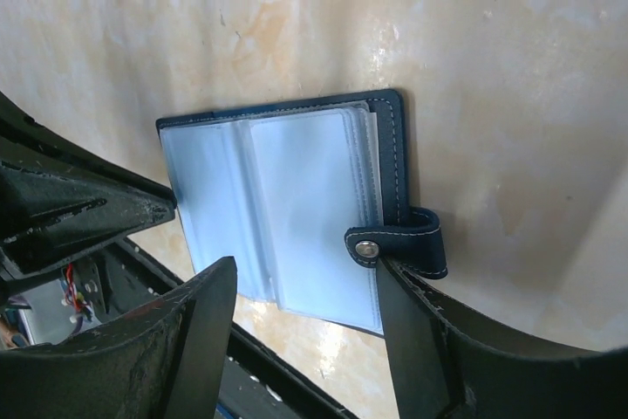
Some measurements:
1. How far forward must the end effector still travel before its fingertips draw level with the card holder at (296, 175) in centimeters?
roughly 3.6 centimetres
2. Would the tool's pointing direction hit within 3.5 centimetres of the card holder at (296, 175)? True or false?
true
